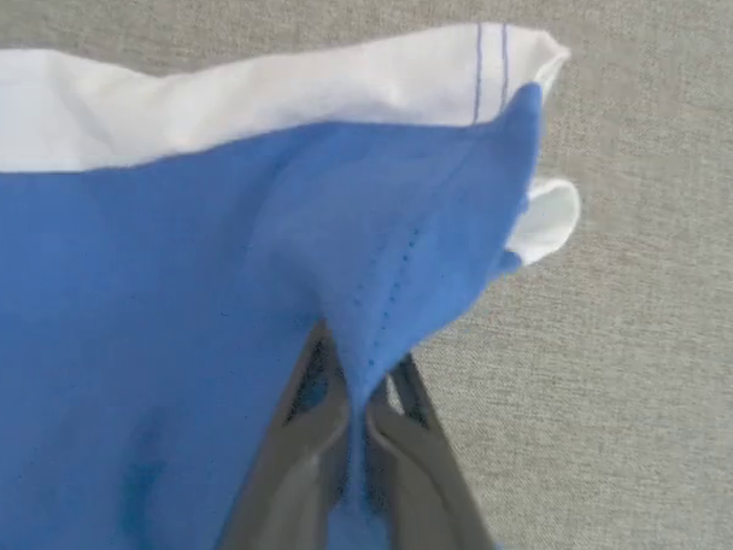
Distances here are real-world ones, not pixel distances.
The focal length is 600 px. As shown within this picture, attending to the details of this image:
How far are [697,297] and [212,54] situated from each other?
0.541ft

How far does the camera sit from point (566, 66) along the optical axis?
0.189 m

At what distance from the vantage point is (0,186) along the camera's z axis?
0.144 m

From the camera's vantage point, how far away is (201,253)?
0.148 meters

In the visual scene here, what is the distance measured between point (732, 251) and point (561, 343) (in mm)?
69

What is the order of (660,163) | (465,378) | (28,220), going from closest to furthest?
(28,220)
(465,378)
(660,163)

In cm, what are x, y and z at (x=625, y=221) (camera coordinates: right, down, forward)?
(8.0, -1.7, 18.9)

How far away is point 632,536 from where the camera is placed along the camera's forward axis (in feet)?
0.607

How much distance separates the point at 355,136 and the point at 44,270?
8.6 centimetres

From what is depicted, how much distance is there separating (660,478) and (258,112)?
0.161 meters

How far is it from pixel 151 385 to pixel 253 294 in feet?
0.121

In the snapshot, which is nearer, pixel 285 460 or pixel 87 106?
pixel 285 460

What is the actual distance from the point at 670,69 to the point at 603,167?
0.043 meters

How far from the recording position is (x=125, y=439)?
0.145 meters

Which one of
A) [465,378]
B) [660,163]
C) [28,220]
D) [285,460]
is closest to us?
[285,460]

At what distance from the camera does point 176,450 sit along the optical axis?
143 millimetres

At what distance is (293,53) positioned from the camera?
0.167 meters

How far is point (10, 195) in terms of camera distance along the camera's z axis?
14.4cm

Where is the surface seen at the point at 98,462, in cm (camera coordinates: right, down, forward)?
(-6.7, 4.7, 14.4)

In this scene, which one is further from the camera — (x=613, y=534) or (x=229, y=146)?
(x=613, y=534)

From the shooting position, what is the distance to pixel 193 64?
0.161 m

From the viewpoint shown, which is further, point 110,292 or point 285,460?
point 110,292

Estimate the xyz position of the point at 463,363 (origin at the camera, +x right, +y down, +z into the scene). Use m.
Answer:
(0.028, 0.025, 0.173)
